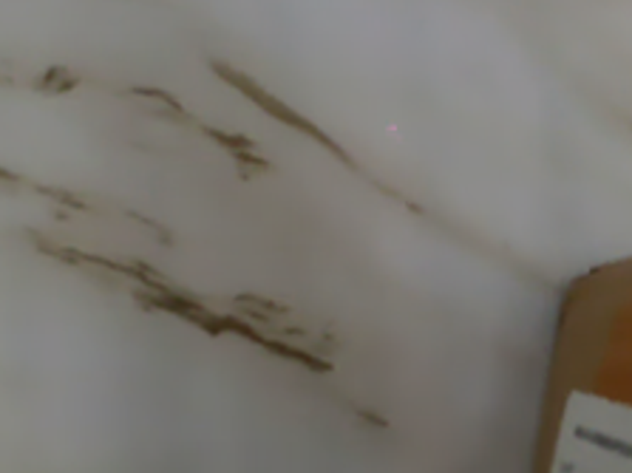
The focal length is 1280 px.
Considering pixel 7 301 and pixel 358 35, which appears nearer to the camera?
pixel 7 301

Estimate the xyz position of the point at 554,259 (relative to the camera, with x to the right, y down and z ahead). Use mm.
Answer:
(70, 7, 381)

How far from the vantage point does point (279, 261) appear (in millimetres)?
364

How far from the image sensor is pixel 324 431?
14.14 inches

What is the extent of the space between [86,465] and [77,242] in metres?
0.061

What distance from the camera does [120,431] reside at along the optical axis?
34.7cm

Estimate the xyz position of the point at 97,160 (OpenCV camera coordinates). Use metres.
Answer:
(-0.061, -0.021, 0.357)

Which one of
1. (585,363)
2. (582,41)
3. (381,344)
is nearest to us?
(585,363)

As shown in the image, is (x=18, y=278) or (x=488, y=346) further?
(x=488, y=346)

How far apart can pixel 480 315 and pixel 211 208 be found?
85mm

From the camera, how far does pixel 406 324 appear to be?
1.210 feet

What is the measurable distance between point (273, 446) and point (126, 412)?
0.139ft

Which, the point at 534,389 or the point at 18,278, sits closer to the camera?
the point at 18,278

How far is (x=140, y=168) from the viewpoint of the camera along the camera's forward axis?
0.359 m

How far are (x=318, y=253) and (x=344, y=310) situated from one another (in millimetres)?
18

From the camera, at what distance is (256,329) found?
14.14 inches

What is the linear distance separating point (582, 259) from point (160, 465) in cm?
13.9

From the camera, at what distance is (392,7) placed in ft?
1.253

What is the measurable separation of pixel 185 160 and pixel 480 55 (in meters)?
0.095

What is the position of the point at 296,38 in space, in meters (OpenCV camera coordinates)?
(-0.006, -0.057, 0.374)

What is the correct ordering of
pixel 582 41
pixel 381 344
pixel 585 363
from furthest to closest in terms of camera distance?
pixel 582 41, pixel 381 344, pixel 585 363

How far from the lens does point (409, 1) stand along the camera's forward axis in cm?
38.3

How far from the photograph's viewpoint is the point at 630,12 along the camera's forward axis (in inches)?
15.66
